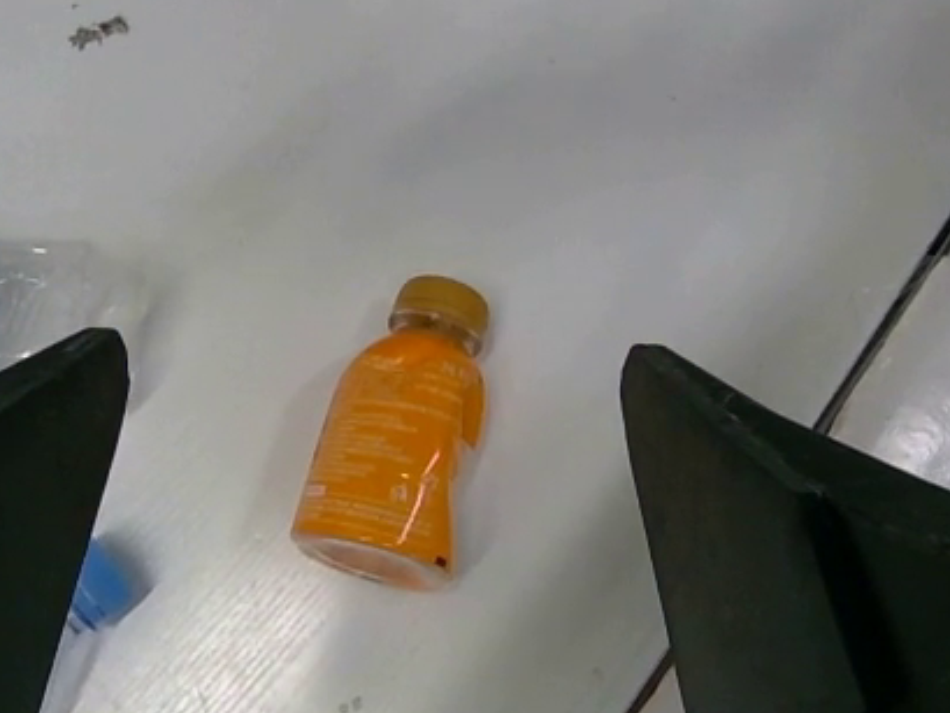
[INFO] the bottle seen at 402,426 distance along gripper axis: 8.0cm
